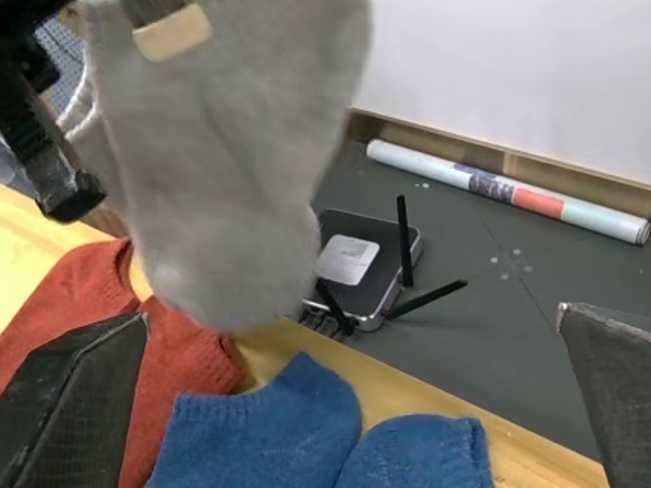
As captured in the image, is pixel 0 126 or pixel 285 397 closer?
pixel 0 126

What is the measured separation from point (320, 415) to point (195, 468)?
0.229ft

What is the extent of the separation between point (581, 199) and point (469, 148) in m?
0.242

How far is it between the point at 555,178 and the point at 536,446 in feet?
3.212

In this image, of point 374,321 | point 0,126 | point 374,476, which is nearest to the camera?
point 0,126

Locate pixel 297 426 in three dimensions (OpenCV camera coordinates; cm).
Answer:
(-1.5, 9.4, 30.4)

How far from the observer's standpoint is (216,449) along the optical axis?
0.305 metres

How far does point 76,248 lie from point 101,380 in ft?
1.257

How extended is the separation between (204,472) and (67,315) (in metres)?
0.158

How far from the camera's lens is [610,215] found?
1.113 meters

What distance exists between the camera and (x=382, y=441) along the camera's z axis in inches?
11.34

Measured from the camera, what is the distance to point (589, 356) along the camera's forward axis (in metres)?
0.097

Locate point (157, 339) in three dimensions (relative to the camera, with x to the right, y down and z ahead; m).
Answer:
(-0.104, 0.059, 0.362)

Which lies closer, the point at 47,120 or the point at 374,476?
the point at 47,120

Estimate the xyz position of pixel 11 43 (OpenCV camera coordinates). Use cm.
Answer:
(-7.5, -4.8, 14.0)

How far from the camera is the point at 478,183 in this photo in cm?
124.6

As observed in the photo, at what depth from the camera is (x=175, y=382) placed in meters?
0.337

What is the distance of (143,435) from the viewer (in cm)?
32.0

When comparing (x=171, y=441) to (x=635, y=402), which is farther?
(x=171, y=441)

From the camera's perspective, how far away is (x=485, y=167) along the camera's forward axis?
1257mm

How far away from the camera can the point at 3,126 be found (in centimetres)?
14.1

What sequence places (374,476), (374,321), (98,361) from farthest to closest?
1. (374,321)
2. (374,476)
3. (98,361)
